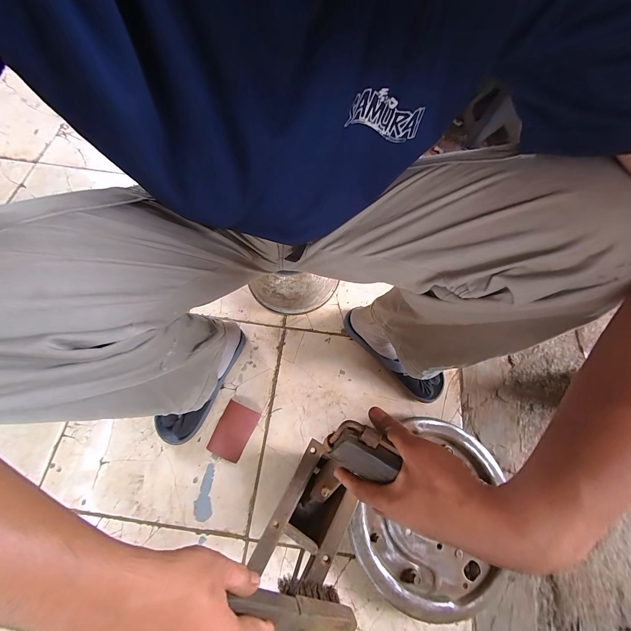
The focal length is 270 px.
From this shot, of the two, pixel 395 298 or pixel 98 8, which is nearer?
pixel 98 8

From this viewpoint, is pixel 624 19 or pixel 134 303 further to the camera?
pixel 134 303

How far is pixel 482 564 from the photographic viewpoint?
0.461 metres

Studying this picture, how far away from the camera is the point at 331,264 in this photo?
1.286 feet

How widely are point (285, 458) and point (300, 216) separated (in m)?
0.454

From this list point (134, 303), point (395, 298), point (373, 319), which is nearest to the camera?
point (134, 303)

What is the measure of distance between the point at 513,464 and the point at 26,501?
71.3 cm

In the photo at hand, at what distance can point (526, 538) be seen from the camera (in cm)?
15.4

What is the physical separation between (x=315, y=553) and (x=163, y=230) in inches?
18.05

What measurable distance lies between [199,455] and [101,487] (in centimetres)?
18.2

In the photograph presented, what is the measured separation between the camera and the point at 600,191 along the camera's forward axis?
16.8 cm

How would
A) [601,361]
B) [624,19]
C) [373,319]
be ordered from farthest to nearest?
[373,319], [601,361], [624,19]

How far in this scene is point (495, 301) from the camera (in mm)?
233

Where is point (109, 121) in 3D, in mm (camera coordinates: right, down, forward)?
(-138, -130, 177)

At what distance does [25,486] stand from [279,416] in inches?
16.63

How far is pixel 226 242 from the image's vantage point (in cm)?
35.6

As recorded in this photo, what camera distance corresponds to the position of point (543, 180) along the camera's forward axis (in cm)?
19.2

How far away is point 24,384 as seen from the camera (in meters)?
0.193

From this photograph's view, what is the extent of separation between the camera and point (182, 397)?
0.399 m

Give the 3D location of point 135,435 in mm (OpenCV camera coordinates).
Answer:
(-359, 240, 530)

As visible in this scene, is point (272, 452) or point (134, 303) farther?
point (272, 452)

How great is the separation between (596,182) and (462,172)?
0.096 metres

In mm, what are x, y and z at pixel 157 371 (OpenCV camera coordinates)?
(-185, 65, 309)
